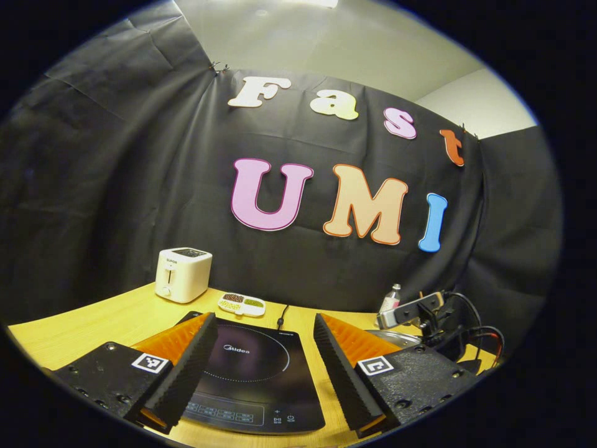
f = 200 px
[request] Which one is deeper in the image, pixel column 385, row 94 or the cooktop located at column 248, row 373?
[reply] pixel column 385, row 94
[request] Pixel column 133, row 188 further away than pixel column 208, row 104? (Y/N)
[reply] N
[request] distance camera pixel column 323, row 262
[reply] 77.6 centimetres
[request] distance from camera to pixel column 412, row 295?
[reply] 80.2 centimetres
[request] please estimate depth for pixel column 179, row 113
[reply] 66.9 centimetres
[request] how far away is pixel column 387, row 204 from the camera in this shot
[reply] 79.2 centimetres
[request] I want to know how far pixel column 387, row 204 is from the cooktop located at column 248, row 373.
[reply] 81.1 centimetres
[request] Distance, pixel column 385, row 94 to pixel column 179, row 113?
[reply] 116.2 centimetres
